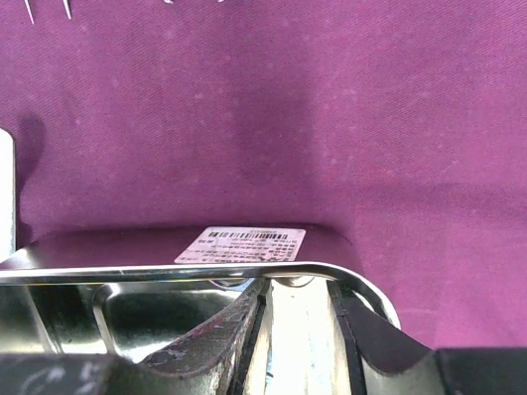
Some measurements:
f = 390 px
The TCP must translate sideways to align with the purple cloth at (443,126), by 2.0 inches right.
